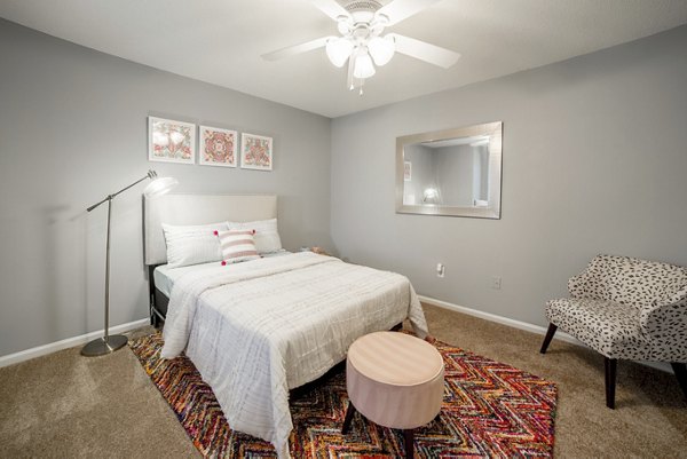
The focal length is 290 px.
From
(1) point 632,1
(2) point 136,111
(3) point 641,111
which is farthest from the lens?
(2) point 136,111

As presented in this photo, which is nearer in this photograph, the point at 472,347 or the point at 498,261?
the point at 472,347

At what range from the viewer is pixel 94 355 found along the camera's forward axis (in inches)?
92.8

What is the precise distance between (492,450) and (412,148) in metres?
3.01

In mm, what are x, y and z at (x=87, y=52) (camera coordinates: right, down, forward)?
(-2130, -1477, 2453)

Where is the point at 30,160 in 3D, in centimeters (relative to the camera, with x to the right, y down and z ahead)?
(-240, -53, 226)

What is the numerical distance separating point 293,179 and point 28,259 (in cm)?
269

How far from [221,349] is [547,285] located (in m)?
2.83

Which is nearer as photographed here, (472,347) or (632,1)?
(632,1)

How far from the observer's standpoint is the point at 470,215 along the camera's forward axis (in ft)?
10.5

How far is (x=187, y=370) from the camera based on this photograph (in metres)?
2.18

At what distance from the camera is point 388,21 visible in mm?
1570

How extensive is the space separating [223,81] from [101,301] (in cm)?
243

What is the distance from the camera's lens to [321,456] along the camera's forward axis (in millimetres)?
1492

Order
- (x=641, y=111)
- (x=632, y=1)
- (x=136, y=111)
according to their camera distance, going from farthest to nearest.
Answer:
(x=136, y=111)
(x=641, y=111)
(x=632, y=1)

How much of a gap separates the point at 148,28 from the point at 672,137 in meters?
3.91

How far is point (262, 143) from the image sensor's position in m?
3.67

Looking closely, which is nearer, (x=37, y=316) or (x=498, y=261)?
(x=37, y=316)

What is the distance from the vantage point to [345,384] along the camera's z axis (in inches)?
82.0

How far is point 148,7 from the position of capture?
191 centimetres

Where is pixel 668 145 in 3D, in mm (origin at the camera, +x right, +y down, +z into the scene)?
(2390, -615, 2170)

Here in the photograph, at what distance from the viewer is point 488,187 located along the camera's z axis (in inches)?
120

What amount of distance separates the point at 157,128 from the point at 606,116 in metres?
3.96
